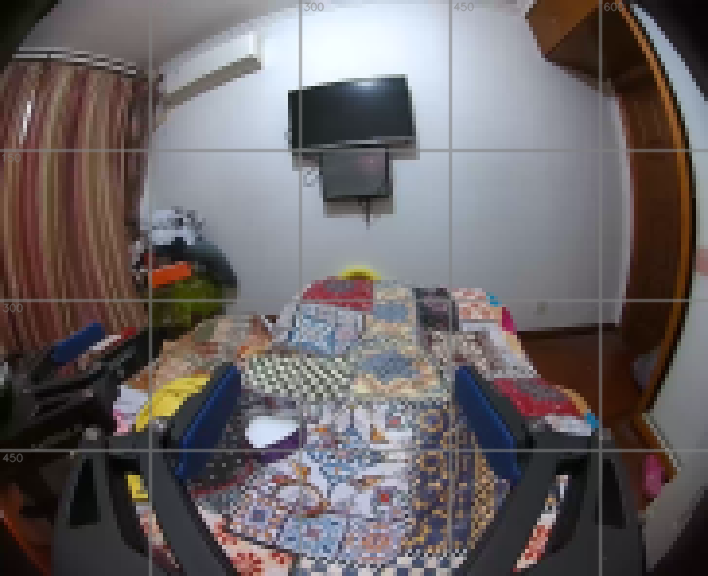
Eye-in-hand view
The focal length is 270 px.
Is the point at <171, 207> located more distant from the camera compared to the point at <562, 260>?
yes
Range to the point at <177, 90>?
about 1.37 m
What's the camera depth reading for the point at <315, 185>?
about 1.57 m
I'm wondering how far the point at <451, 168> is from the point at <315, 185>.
about 0.83 m
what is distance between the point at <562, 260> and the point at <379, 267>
about 1.26 m
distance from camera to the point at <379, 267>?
about 1.66 m
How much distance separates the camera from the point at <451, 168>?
about 1.38 m
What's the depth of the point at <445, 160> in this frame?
about 1.38 m
